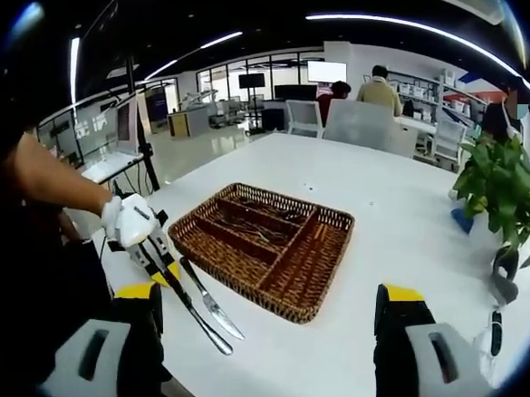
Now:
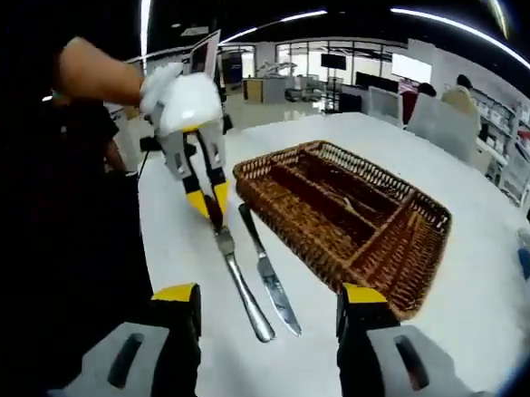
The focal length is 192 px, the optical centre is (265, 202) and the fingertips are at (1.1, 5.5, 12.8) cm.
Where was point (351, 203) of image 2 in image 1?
[263, 234]
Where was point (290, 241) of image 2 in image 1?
[220, 278]
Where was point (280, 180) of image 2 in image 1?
[206, 230]
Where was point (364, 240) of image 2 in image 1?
[270, 265]
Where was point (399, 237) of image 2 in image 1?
[308, 250]
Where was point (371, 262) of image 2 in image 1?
[284, 277]
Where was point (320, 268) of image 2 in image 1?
[244, 292]
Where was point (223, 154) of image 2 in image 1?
[165, 242]
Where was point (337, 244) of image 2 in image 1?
[255, 271]
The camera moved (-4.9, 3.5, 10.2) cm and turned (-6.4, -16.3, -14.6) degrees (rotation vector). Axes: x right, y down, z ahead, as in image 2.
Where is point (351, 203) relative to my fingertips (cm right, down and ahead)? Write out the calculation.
Match in image 1: (263, 234)
Lens distortion: too large to triangulate
Estimated depth ~ 31.9 cm
Right of the camera ~ 15.5 cm
Down from the camera ~ 0.3 cm
From the fingertips = (right, down, depth) - fingertips = (15.5, 0.3, 31.9) - (1.1, 5.5, 12.8) = (14.4, -5.2, 19.1) cm
Is that point where the fingertips would close? no
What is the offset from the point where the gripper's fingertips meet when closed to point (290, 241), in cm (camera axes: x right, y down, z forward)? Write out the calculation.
Match in image 1: (220, 278)
Lens distortion: too large to triangulate
Estimated depth ~ 25.0 cm
Right of the camera ~ 3.3 cm
Down from the camera ~ 5.3 cm
From the fingertips = (right, down, depth) - fingertips = (3.3, 5.3, 25.0) - (1.1, 5.5, 12.8) = (2.2, -0.2, 12.2) cm
Is that point where the fingertips would close? no
